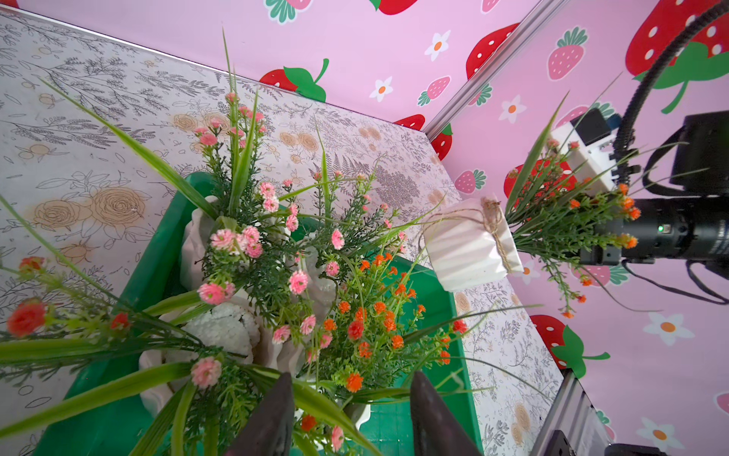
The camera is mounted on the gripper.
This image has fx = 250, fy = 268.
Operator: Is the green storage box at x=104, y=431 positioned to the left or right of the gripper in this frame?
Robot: Going by the photo, left.
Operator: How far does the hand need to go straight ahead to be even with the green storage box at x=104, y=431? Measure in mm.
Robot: The green storage box at x=104, y=431: 41 mm.
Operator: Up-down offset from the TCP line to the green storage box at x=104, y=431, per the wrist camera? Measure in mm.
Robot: Approximately 110 mm down.
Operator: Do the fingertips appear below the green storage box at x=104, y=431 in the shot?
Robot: No.
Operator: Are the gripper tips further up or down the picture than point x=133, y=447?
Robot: The gripper tips are further up in the picture.
